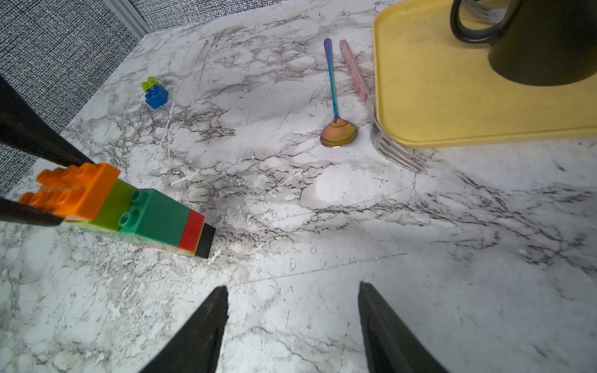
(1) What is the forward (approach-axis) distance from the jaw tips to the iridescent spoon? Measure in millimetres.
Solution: Approximately 157 millimeters
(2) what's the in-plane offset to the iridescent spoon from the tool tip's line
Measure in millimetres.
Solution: Right by 51 millimeters, up by 32 millimeters
